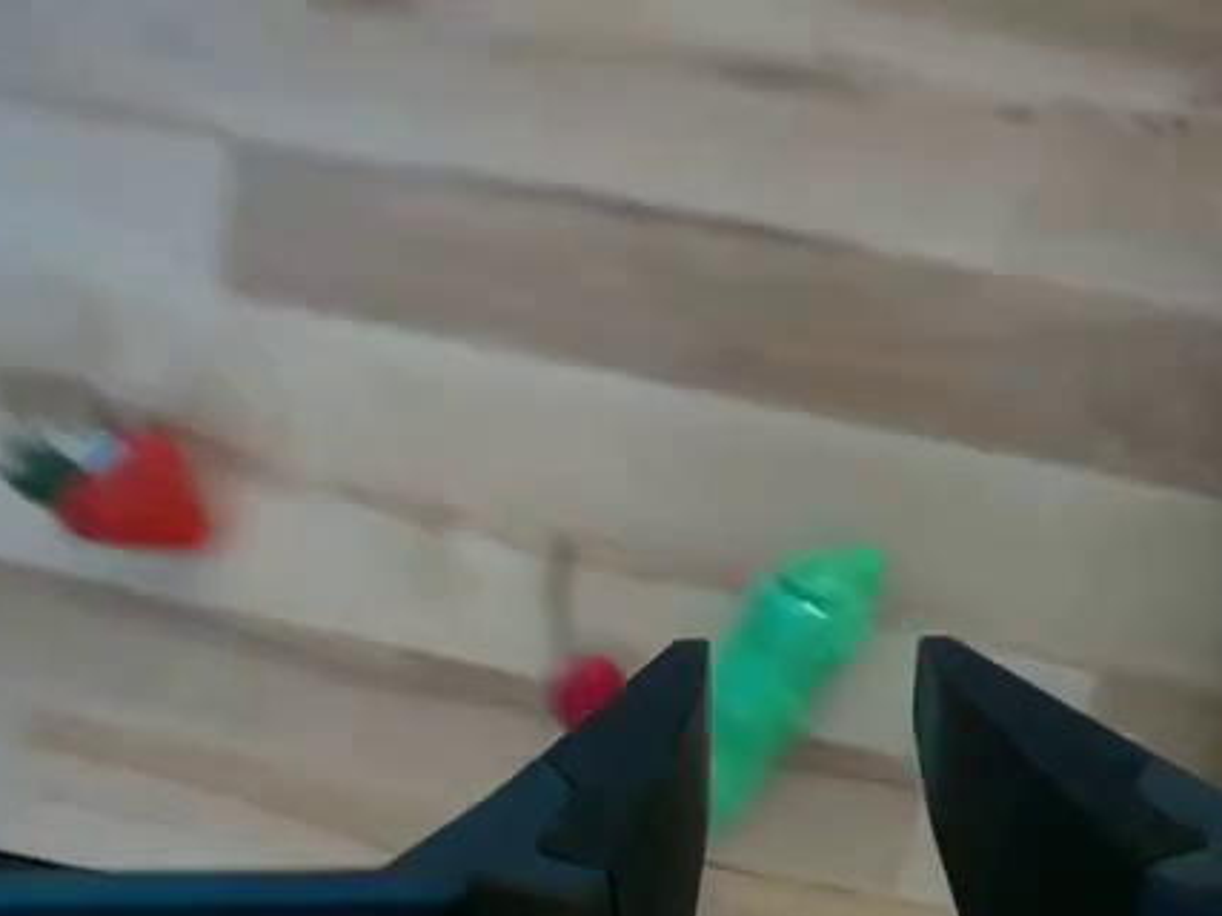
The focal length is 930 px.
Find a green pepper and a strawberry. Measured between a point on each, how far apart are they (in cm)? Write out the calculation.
Green pepper: at (782, 674), depth ≈ 23.7 cm
Strawberry: at (127, 488), depth ≈ 23.8 cm
Offset in the image plane ≈ 17.5 cm
Depth offset = 23.8 - 23.7 = 0.1 cm
Distance = sqrt(offset in the image plane^2 + depth offset^2) = sqrt(17.5^2 + 0.1^2) = 17.5 cm
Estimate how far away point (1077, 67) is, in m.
0.23
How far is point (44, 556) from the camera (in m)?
0.27
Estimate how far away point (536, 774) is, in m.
0.07
